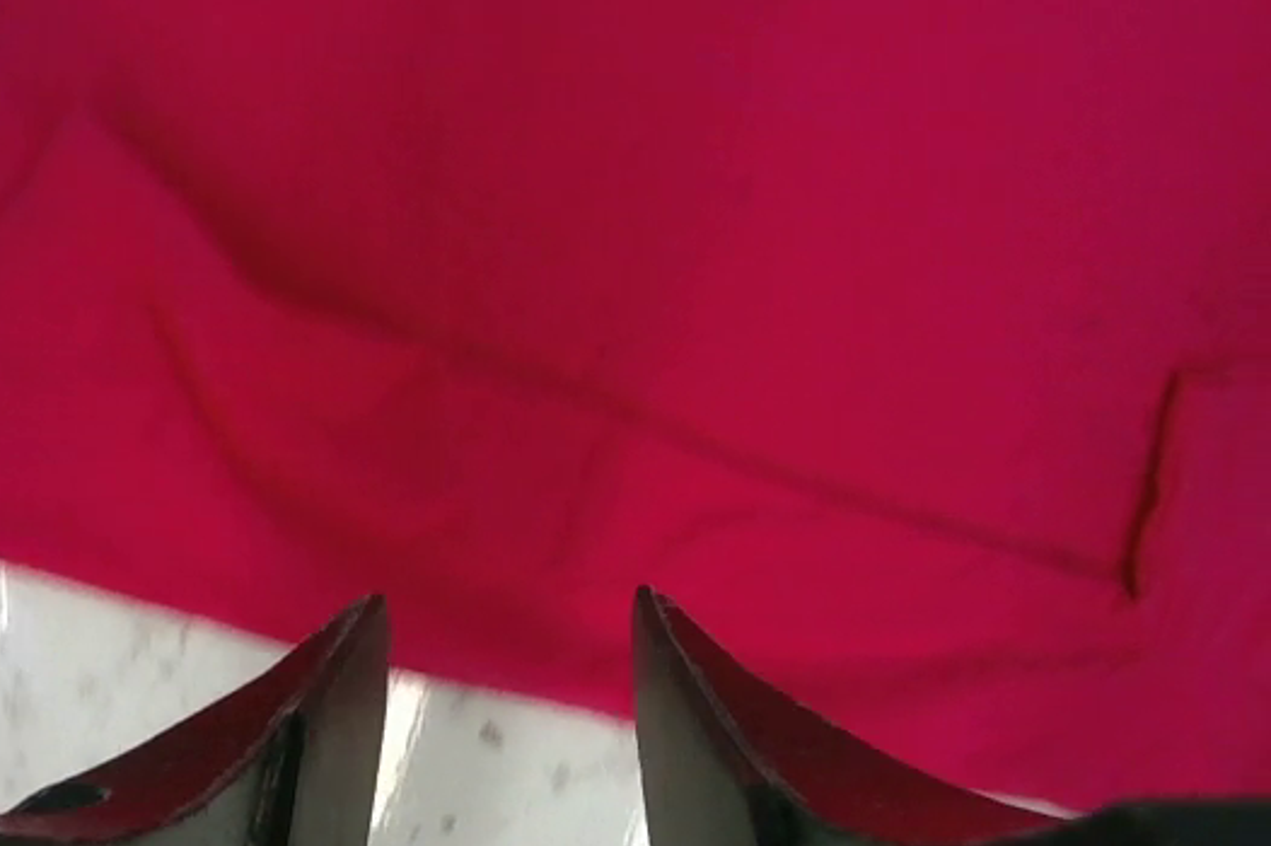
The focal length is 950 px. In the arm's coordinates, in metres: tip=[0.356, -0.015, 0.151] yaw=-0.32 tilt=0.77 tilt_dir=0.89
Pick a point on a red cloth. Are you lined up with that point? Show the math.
Red cloth: pixel (801, 274)
Where the gripper would land, going straight down: (357, 489)
Offset right in the picture ~ 0.148 m
Offset up in the picture ~ 0.064 m
Picture right, in the arm's axes = (cos(yaw), sin(yaw)) = (cos(-0.32), sin(-0.32)) = (0.949, -0.315)
Picture up, in the arm's axes = (-sin(yaw), cos(yaw)) = (0.315, 0.949)
Move = offset right * picture right + offset up * picture up = 0.148 * (0.949, -0.315) + 0.064 * (0.315, 0.949) = (0.161, 0.014) m
Goal = tip + move = (0.356, -0.015) + (0.161, 0.014) = (0.517, -0.001) m
Distance to move = sqrt(0.161**2 + 0.014**2) = 0.162 m
Lined up (within 0.02 m)? 0.162 >= 0.02, so no
